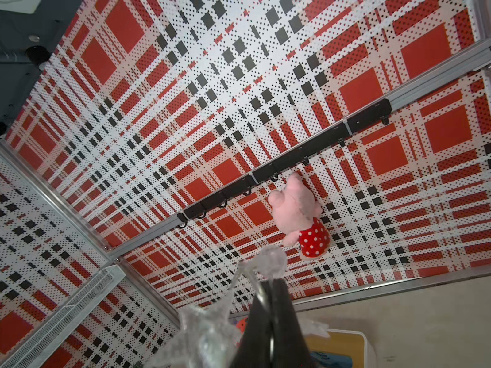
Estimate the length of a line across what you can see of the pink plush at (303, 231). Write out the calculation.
Real span ≈ 18.4 cm
Opposite edges: (286, 183), (314, 259)
Span in the image = √((314 − 286)² + (259 − 183)²) = 81 px
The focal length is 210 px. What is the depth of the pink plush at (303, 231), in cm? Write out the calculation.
Depth = focal length × real span / span in the image = 210 × 18.4 / 81 = 47.7 cm
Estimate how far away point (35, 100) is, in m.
0.577
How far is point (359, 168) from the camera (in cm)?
48.7
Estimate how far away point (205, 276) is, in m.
0.801
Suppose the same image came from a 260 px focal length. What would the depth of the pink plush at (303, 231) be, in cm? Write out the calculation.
Depth = focal length × real span / span in the image = 260 × 18.4 / 81 = 59.1 cm
